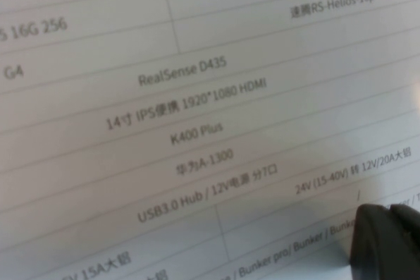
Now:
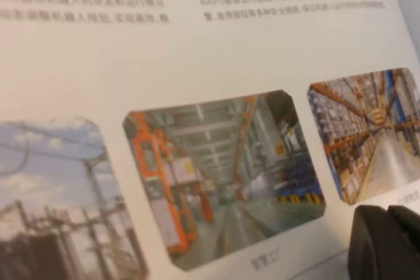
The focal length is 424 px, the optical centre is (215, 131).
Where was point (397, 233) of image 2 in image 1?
on the gripper
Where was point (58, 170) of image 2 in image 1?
out of view
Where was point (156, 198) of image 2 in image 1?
out of view
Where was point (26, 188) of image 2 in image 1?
out of view
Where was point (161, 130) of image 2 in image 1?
out of view
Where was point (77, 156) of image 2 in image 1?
out of view
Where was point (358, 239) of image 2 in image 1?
on the gripper
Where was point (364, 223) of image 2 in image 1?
on the gripper
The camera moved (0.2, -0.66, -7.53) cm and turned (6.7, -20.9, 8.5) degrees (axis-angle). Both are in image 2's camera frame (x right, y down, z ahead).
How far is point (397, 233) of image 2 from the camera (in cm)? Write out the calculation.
In image 1: it moves with the camera, so can't triangulate
Depth by eye ≈ 9.4 cm
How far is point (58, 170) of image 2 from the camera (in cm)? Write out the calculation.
In image 1: out of view, so can't triangulate
Depth by eye ≈ 10.3 cm
